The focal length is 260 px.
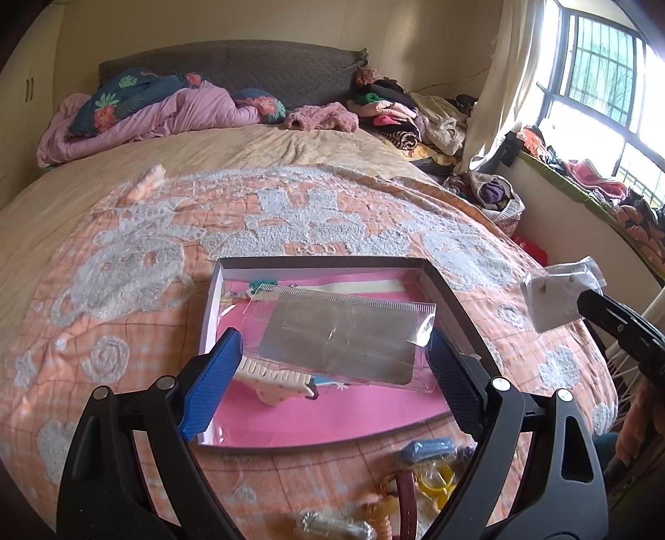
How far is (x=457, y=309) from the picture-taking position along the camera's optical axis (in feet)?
1.008

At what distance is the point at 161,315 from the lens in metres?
0.250

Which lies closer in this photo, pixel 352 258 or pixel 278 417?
pixel 278 417

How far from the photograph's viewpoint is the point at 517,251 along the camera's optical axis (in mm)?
526

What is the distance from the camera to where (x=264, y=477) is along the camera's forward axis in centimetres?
15.3

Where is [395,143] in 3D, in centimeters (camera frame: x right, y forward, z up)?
(39.6, 143.6, 75.3)

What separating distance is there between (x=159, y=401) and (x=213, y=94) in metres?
1.447

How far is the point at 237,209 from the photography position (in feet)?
1.534

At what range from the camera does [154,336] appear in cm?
22.8

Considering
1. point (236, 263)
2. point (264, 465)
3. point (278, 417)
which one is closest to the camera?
point (264, 465)

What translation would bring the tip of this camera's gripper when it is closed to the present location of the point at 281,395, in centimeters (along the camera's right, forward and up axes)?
(-4.5, 7.5, -8.2)

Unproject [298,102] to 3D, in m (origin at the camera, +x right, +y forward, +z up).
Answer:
(-0.244, 1.585, 1.183)

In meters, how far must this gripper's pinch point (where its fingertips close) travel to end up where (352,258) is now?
0.227

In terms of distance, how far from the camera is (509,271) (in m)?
0.451

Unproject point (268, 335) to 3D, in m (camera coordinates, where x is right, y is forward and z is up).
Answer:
(-0.029, 0.111, -0.032)

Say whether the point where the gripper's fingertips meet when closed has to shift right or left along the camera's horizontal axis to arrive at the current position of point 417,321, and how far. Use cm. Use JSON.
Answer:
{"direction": "right", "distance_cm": 3.9}

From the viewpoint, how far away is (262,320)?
0.116m

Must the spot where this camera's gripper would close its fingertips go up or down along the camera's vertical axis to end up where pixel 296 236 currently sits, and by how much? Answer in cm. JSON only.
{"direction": "up", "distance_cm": 8.2}

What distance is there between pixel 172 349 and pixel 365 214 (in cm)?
44.5

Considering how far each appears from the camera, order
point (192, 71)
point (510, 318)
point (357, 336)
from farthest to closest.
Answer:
1. point (192, 71)
2. point (510, 318)
3. point (357, 336)

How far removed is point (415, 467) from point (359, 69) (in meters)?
2.173

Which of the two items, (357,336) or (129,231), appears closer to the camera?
(357,336)

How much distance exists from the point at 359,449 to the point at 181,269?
1.028ft

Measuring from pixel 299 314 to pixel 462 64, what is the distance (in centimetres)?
252.7

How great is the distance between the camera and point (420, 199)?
638mm

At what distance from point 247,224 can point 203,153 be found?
21.63 inches

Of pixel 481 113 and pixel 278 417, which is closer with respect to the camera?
pixel 278 417
